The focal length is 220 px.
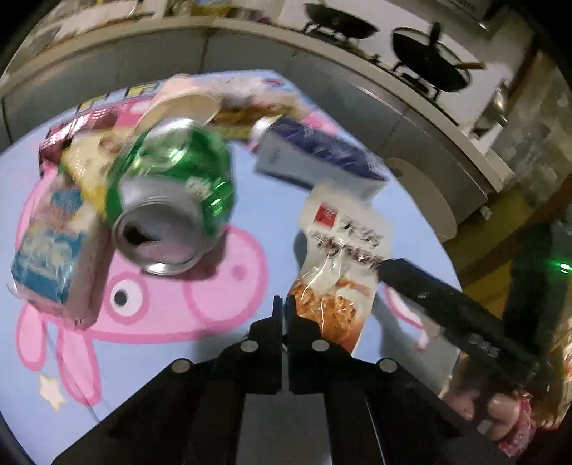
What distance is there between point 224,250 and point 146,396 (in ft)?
0.379

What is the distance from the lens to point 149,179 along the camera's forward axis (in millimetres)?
92

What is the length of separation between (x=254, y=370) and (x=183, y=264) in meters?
0.084

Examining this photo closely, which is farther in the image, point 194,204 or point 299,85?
point 299,85

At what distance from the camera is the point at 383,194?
0.855 ft

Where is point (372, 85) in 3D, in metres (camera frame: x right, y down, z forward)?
(0.248, -0.446, 0.449)

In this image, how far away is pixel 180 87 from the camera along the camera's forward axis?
15.0 centimetres

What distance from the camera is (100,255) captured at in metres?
0.109

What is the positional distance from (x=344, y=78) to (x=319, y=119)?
344 mm

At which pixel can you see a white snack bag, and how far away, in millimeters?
(336,258), 146 millimeters

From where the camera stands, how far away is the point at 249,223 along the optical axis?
173mm

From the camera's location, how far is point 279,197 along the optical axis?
7.72 inches

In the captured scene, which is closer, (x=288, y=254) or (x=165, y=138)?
(x=165, y=138)

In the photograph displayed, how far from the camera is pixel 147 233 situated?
3.92 inches

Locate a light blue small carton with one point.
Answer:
(54,258)

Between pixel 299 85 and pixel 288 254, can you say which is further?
pixel 299 85

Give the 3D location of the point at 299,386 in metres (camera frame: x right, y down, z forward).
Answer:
(0.005, 0.045, 0.060)

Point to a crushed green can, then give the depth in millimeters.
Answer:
[172,207], 95 millimeters

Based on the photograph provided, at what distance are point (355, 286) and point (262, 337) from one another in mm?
85

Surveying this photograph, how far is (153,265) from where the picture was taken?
11.9 cm
